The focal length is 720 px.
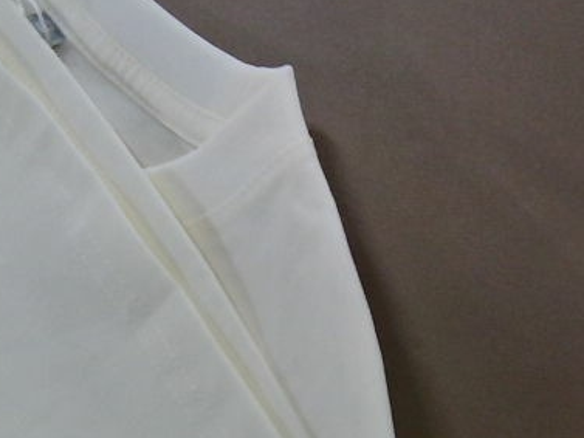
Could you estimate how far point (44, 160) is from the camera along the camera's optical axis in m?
0.23

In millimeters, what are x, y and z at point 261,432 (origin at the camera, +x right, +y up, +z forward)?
(-8, -56, 186)

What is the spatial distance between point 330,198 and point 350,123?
2.4 centimetres

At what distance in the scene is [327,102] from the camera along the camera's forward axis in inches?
8.44

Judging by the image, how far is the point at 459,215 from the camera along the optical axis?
0.20 metres

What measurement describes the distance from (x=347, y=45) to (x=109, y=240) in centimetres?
9.2

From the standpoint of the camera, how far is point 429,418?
0.20 metres

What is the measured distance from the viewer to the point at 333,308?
189 mm

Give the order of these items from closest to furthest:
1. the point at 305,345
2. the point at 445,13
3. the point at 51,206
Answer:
the point at 305,345
the point at 445,13
the point at 51,206

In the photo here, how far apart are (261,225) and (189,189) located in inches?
1.00

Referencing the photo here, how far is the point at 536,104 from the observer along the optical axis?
0.20 meters

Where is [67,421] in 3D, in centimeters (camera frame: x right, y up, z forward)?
(-7.0, -6.3, 22.3)

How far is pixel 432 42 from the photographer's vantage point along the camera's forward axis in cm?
20.8

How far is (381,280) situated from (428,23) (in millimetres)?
75

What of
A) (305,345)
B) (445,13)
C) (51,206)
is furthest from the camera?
(51,206)

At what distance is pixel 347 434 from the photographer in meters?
0.17

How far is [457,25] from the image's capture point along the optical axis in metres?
0.21

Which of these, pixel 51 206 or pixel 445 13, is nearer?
pixel 445 13

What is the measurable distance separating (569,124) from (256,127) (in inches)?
3.50

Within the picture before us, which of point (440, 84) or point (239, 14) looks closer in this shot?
point (440, 84)

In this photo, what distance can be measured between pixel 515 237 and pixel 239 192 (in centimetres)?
7.9

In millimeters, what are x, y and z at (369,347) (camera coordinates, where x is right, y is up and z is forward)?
(19, -32, 177)

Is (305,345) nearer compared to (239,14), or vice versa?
(305,345)
